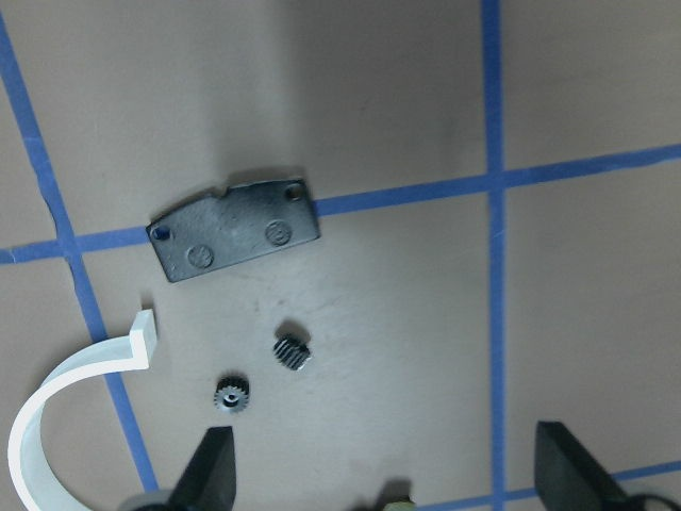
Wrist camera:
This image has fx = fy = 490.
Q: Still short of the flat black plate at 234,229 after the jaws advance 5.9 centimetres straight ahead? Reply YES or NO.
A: YES.
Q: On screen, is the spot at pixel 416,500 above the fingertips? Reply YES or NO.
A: NO.
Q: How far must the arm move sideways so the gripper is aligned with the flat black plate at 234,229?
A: Left by 7.3 centimetres.
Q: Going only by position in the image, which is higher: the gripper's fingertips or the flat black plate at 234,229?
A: The flat black plate at 234,229.
